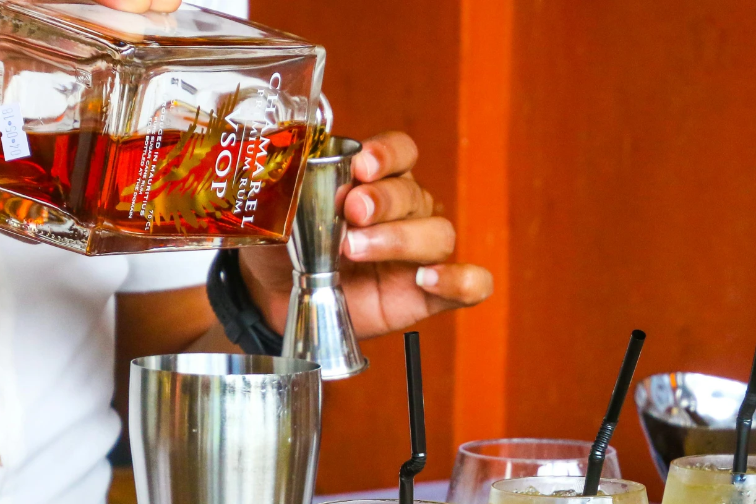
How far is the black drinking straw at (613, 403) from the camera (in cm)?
156.1
